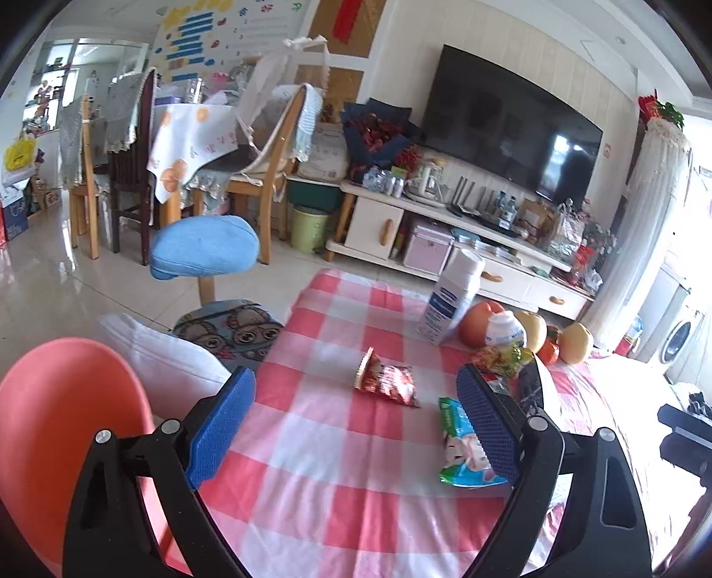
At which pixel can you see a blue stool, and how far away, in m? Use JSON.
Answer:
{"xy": [205, 245], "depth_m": 0.514}

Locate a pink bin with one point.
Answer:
(58,423)

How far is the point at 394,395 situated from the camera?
268 millimetres

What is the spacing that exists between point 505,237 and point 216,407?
156.7cm

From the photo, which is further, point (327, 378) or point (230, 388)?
point (327, 378)

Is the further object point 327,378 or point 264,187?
point 264,187

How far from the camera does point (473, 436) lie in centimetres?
21.7

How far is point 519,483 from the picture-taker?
0.046 metres

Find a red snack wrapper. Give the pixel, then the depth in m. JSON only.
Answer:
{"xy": [387, 380], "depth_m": 0.265}

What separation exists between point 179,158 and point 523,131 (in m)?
1.818

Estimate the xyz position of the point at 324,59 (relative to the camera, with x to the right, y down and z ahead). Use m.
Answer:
(-0.178, -1.256, 1.058)

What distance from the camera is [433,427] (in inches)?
10.04

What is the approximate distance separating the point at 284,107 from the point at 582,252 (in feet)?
6.203

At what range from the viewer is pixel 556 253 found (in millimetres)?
1335

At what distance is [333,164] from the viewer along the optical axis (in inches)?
54.30

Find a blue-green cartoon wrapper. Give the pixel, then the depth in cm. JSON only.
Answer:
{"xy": [463, 440], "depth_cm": 21.1}

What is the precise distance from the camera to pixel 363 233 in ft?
4.628

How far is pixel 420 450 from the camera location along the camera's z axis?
0.227 meters

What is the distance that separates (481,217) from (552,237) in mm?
483

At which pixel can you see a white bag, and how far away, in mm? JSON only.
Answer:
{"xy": [165, 360], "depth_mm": 229}

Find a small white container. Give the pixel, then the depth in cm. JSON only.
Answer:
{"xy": [505, 329], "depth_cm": 32.5}

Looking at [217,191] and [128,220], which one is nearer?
[217,191]

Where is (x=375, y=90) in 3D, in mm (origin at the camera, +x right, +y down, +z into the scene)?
(104, -1184, 1274)
